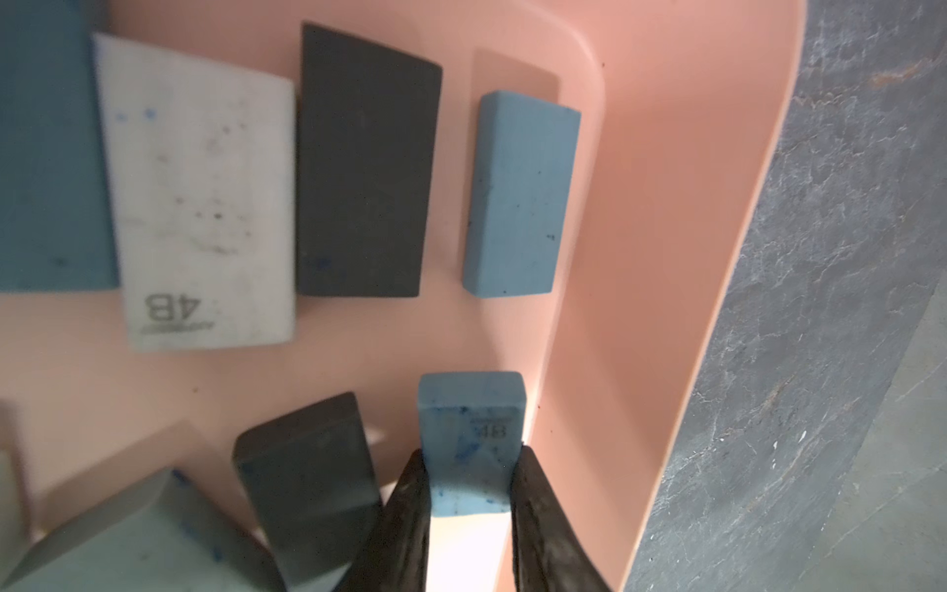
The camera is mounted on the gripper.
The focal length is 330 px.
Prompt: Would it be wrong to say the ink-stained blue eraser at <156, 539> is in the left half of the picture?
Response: No.

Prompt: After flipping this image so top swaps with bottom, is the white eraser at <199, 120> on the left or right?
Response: Left.

